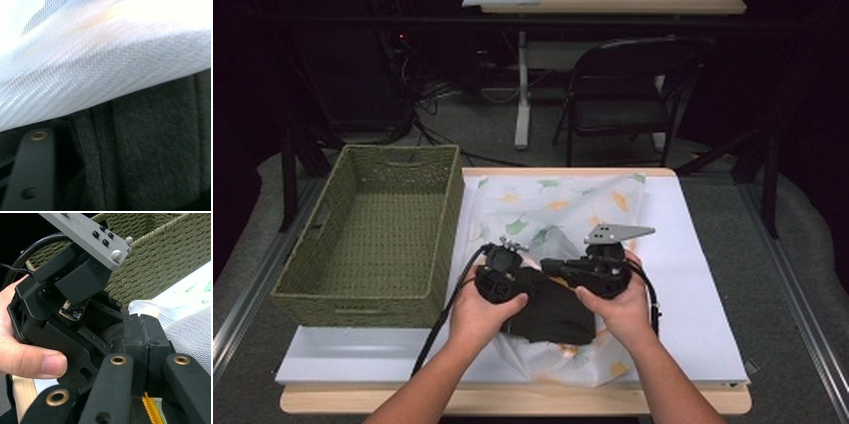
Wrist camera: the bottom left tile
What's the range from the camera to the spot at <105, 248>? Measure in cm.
About 10.8 cm from the camera.
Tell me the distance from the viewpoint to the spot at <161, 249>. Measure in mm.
It's roughly 316 mm from the lens.
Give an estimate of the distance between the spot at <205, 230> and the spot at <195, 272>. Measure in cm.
About 7.8 cm.
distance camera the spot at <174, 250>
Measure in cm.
That's 33.2 cm.
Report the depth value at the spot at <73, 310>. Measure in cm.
It's 13.8 cm away.
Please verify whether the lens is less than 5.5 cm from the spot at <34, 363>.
No
